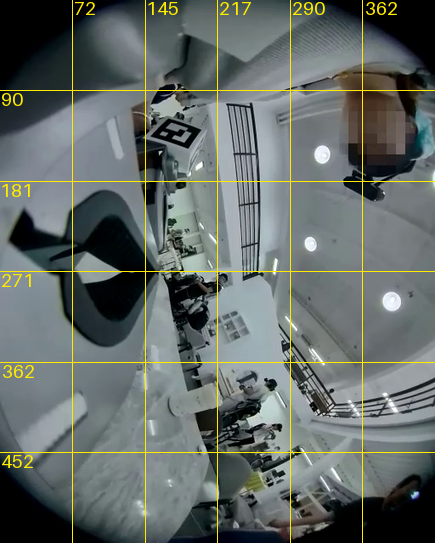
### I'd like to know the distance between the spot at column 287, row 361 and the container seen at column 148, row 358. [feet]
18.4 ft

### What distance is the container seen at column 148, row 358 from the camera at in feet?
0.9 ft

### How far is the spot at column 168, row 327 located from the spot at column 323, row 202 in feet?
18.6 ft

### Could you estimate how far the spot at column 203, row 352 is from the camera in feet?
10.4 ft

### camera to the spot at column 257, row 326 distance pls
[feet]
11.8 ft

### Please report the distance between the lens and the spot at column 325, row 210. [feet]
11.6 ft

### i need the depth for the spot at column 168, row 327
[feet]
2.3 ft

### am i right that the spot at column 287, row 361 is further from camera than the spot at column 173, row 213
no

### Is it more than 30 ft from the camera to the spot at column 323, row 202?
no

